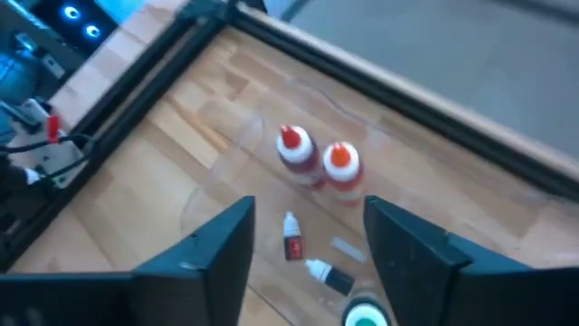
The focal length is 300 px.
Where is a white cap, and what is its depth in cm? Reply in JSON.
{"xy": [290, 221], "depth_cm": 30.7}
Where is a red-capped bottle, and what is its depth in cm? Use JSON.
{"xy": [342, 164], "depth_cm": 22.5}
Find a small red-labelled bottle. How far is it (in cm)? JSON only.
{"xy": [298, 150], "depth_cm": 24.2}
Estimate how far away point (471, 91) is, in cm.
117.7
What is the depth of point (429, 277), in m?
0.067
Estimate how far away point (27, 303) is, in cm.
3.4
